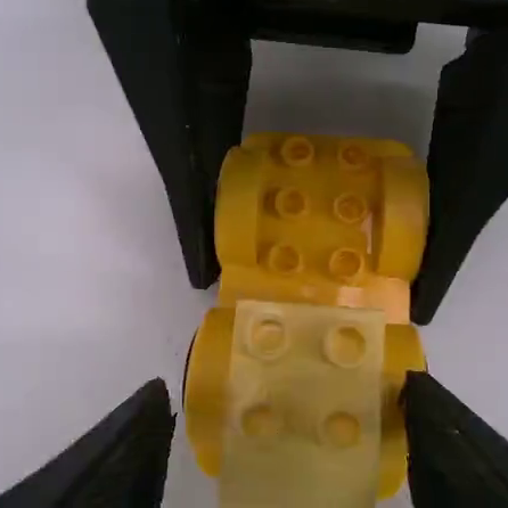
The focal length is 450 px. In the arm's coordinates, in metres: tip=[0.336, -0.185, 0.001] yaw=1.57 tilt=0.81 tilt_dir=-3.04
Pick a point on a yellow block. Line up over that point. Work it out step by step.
Yellow block: at (303, 408)
Spot straight below the gripper: (288, 400)
Offset right in the picture ≈ 0.003 m
Offset up in the picture ≈ -0.002 m
Picture right, in the arm's axes = (cos(yaw), sin(yaw)) = (cos(1.57), sin(1.57)) = (0.001, 1.000)
Picture up, in the arm's axes = (-sin(yaw), cos(yaw)) = (-1.000, 0.001)
Move = offset right × picture right + offset up × picture up = 0.003 × (0.001, 1.000) + (-0.002) × (-1.000, 0.001) = (0.002, 0.003) m
New position = tip + move = (0.336, -0.185) + (0.002, 0.003) = (0.338, -0.182) m
Distance to move = √(0.002² + 0.003²) = 0.004 m
Lined up to begin with (within 0.02 m)? 0.004 < 0.02, so yes
